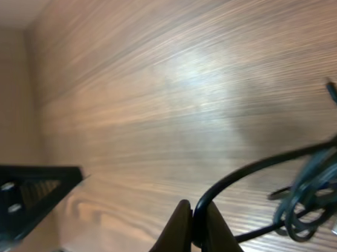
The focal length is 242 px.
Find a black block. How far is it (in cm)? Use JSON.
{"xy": [18, 201], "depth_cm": 21.1}
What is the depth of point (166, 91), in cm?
44.5
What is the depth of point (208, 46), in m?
0.379
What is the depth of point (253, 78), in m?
0.339
